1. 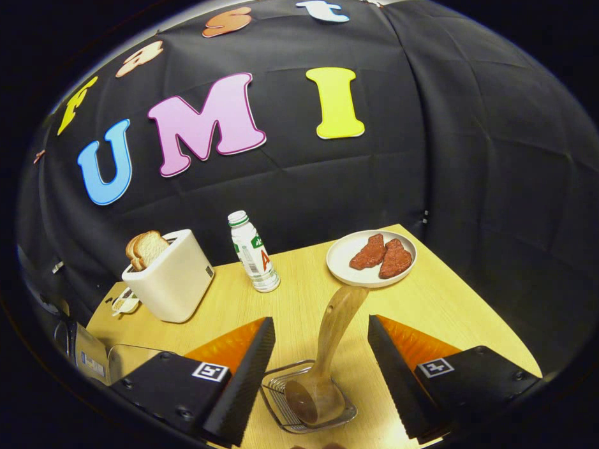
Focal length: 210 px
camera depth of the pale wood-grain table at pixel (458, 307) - 234 mm
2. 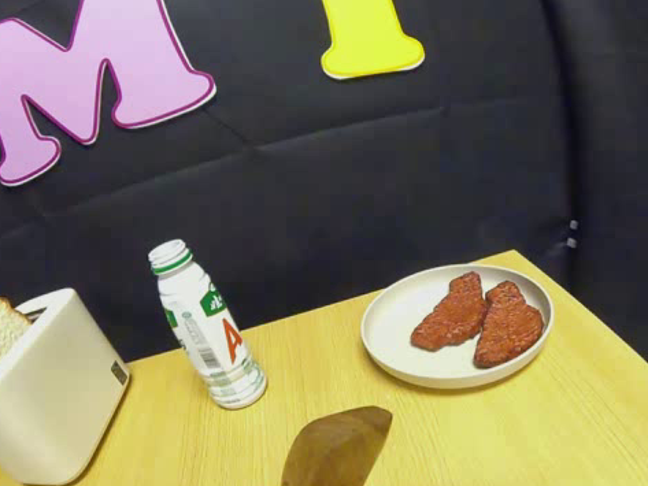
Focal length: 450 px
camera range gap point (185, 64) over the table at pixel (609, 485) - 343 mm
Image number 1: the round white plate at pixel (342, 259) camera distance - 472 mm
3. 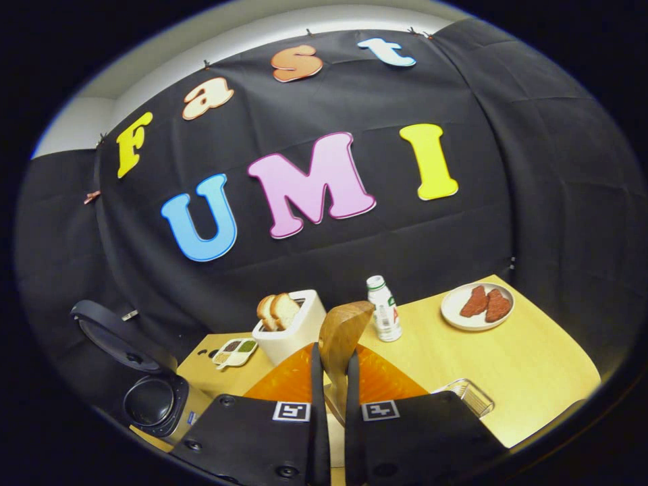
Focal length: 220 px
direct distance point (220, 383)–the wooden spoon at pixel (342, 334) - 596 mm
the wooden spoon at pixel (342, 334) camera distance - 106 mm
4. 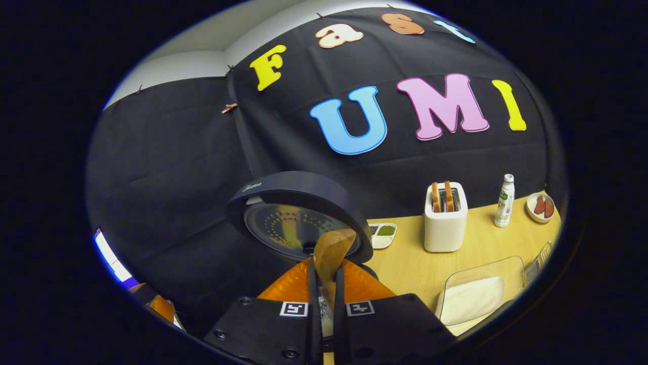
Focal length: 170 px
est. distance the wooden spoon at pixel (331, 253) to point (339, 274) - 19 mm
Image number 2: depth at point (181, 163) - 596 mm
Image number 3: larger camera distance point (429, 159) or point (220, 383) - point (429, 159)
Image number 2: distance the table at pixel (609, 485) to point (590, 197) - 616 mm
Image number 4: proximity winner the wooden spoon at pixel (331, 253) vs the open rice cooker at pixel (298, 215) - the wooden spoon
